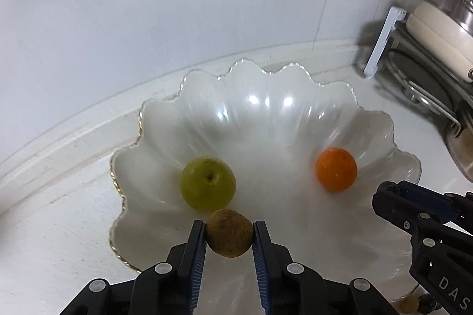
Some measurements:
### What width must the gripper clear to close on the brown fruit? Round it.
3 centimeters.

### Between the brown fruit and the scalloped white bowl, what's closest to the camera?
The brown fruit.

